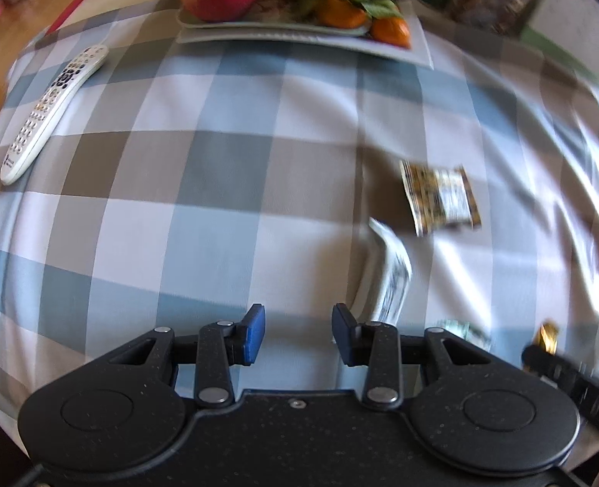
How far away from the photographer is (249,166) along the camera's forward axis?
202mm

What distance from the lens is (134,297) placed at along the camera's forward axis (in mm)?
179

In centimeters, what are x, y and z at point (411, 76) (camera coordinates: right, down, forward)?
(10.9, -16.3, 22.9)

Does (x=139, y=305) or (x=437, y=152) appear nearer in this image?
(x=139, y=305)

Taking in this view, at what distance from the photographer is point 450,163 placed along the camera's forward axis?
0.697ft

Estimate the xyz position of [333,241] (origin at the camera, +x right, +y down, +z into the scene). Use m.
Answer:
(0.023, -0.001, 0.194)

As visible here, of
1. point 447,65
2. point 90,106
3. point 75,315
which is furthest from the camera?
point 447,65

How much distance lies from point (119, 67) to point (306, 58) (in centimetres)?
20.3

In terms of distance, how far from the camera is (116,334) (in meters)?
0.17

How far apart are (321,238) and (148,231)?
12.6 centimetres

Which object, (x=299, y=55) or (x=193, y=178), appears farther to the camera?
(x=299, y=55)

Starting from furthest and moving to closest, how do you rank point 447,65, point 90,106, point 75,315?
point 447,65 > point 90,106 > point 75,315

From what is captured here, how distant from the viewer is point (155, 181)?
0.644ft

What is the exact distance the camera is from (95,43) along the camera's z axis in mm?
229

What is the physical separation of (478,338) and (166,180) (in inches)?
10.52

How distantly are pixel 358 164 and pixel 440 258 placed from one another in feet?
0.31

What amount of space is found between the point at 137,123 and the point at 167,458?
0.823ft

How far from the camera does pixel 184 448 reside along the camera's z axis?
0.137ft

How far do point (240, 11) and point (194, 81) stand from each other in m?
0.08

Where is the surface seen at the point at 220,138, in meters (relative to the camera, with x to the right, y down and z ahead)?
(-0.061, -0.081, 0.205)

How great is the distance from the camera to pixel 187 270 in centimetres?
18.5

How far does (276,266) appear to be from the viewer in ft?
0.62

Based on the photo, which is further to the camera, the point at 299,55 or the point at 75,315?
the point at 299,55
